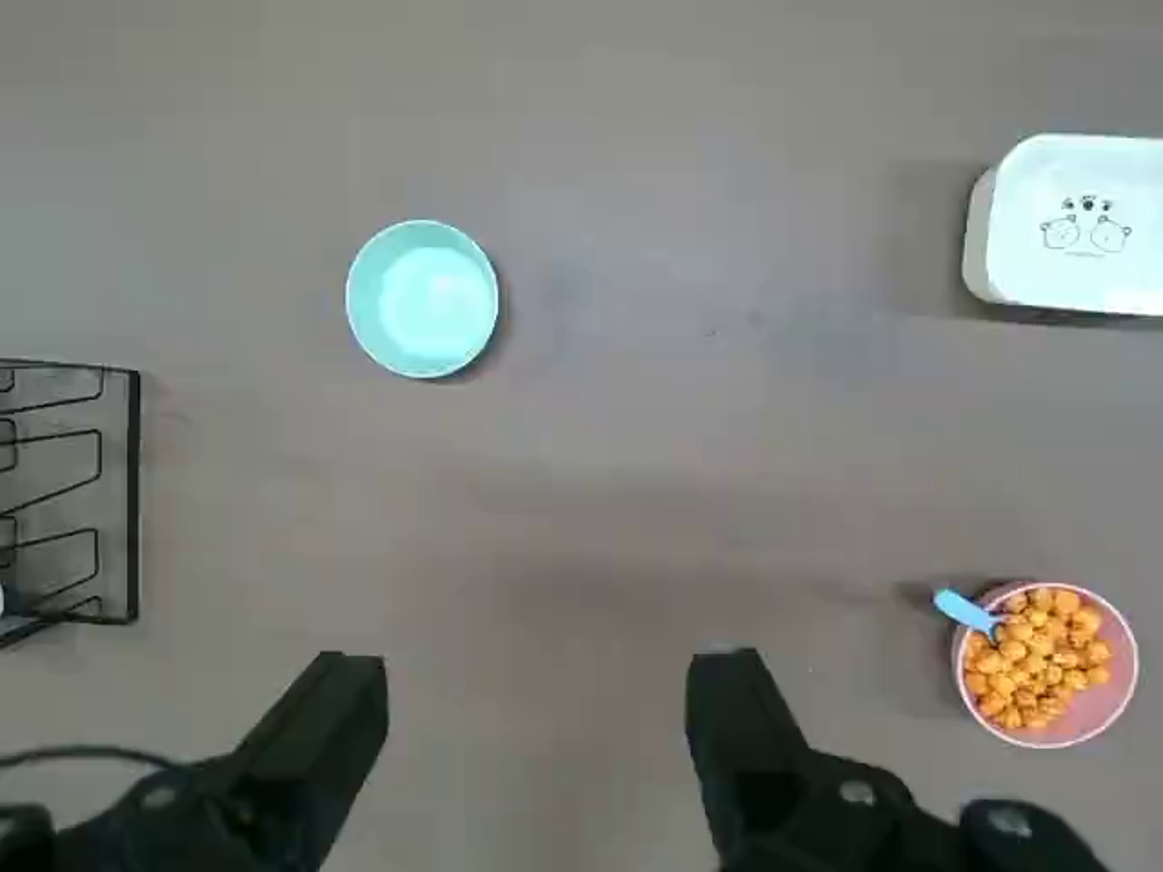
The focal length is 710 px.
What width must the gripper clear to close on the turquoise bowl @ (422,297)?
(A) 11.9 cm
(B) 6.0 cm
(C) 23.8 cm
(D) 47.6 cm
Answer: A
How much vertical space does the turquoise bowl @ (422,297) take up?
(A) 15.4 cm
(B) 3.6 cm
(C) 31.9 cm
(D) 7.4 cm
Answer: B
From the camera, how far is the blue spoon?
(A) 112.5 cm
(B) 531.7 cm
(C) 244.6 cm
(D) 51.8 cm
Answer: D
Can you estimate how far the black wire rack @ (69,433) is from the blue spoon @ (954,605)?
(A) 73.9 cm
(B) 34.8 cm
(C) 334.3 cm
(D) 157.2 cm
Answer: A
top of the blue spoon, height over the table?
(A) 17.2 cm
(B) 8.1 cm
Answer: B
